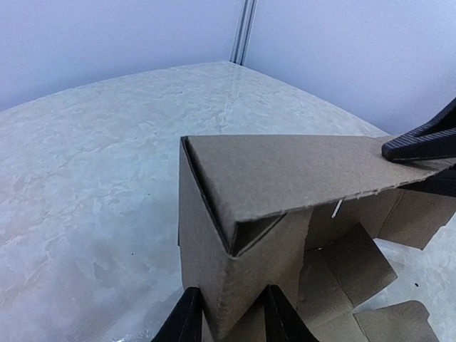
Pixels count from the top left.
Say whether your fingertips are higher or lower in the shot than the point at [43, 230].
lower
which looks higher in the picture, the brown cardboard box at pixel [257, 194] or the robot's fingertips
the brown cardboard box at pixel [257, 194]
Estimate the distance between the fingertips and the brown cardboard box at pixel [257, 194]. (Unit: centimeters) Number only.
5.6
